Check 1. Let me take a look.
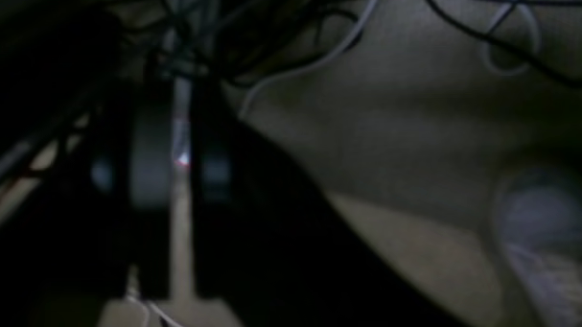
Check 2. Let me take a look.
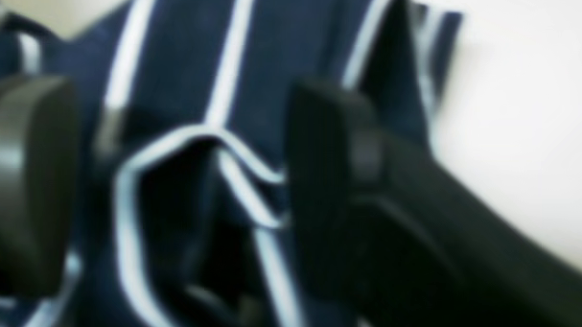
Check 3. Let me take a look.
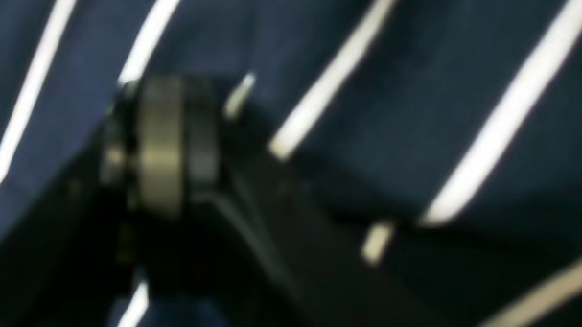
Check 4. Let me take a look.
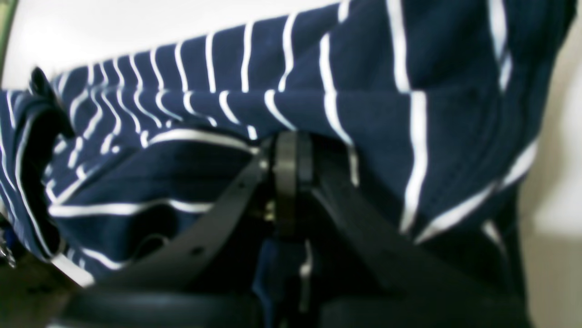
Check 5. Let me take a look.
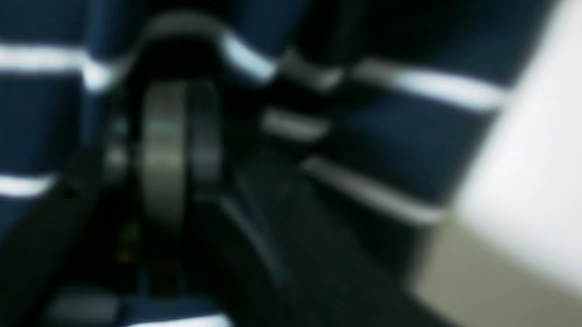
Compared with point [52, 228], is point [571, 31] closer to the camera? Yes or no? no
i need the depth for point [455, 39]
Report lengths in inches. 5.5
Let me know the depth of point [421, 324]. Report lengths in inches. 2.5
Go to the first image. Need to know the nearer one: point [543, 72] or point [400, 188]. point [543, 72]
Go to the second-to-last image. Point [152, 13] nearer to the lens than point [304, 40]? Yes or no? no
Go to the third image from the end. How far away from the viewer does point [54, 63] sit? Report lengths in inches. 5.4
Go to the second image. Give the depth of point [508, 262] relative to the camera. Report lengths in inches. 2.7
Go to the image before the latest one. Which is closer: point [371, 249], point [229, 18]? point [371, 249]
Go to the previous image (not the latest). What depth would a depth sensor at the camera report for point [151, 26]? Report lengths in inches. 7.2
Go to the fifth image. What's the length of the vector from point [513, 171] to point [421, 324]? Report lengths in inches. 3.4
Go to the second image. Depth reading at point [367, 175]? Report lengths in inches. 3.3
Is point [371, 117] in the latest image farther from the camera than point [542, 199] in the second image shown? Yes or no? no
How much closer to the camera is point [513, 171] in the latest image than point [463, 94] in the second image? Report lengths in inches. 1.7
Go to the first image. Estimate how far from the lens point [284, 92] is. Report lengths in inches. 27.7
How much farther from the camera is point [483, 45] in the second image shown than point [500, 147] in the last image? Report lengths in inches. 1.7
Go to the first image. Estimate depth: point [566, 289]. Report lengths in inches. 25.4
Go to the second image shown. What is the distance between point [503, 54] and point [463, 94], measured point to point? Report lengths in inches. 0.7
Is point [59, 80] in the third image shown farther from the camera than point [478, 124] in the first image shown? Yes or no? no
